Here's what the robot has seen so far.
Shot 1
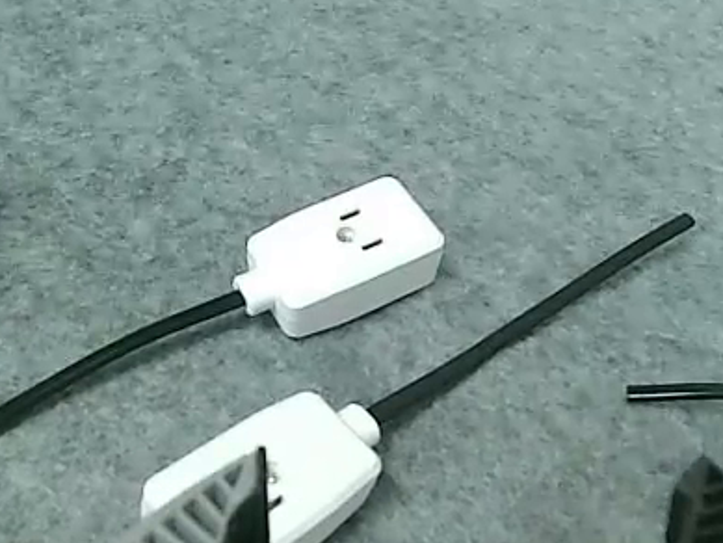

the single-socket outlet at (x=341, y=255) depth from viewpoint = 22.2 cm
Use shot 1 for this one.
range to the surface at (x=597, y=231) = 26.8 cm
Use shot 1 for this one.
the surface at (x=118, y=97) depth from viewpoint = 27.8 cm
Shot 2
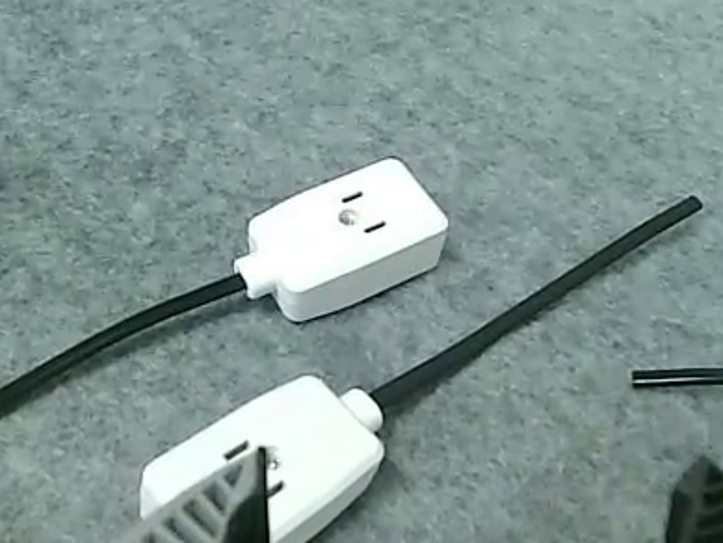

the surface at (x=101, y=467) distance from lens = 19.0 cm
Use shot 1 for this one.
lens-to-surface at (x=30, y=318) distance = 21.9 cm
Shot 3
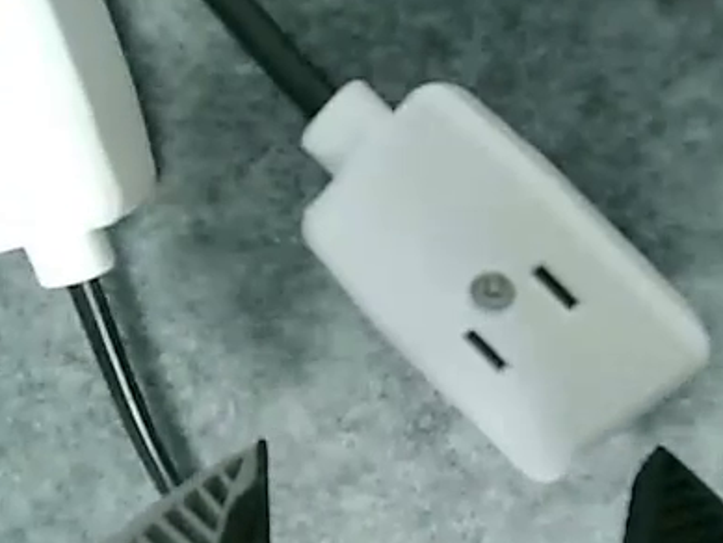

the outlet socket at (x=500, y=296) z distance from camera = 11.2 cm
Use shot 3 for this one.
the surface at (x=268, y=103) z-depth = 13.0 cm
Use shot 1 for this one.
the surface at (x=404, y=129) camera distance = 28.8 cm
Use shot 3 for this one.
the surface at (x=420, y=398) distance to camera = 13.9 cm
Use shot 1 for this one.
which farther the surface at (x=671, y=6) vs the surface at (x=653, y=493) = the surface at (x=671, y=6)
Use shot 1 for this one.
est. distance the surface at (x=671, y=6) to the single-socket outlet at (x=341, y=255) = 22.5 cm
